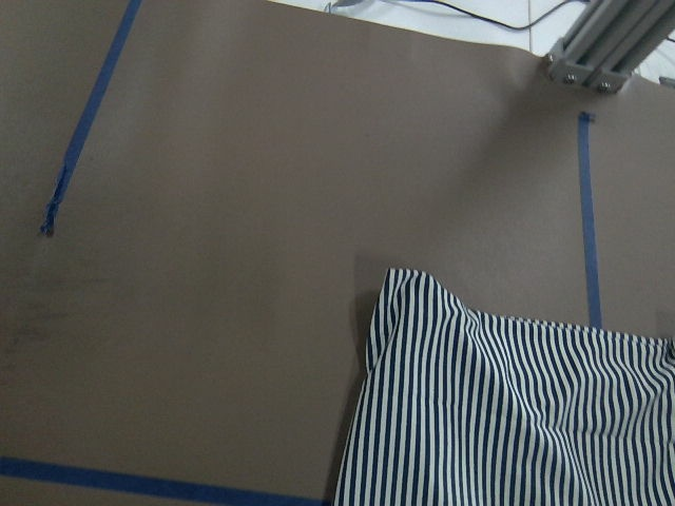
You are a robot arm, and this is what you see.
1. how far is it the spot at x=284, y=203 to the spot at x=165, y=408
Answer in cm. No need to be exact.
approx 17 cm
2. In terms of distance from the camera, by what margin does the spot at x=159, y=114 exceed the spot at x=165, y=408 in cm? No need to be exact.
7 cm farther.
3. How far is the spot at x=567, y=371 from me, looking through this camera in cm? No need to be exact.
Around 35 cm.
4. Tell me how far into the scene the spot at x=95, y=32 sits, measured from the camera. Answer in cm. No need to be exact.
Looks like 40 cm.
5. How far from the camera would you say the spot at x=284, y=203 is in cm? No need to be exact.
Approximately 37 cm.
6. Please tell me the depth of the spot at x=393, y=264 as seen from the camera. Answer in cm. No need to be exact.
The depth is 37 cm.
